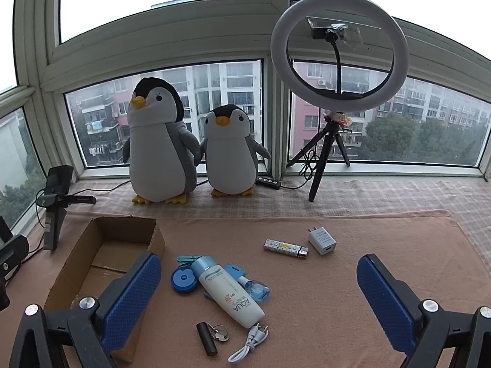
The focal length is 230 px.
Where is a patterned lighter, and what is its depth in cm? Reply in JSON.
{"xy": [285, 247], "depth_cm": 42.3}
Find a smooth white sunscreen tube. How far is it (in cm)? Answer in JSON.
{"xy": [230, 296], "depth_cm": 31.7}
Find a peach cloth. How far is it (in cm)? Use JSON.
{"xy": [332, 321], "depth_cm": 30.3}
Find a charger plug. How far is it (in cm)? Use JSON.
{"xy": [322, 241], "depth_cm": 41.3}
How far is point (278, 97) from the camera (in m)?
0.504
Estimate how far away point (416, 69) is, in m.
0.442
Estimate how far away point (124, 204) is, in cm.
54.9
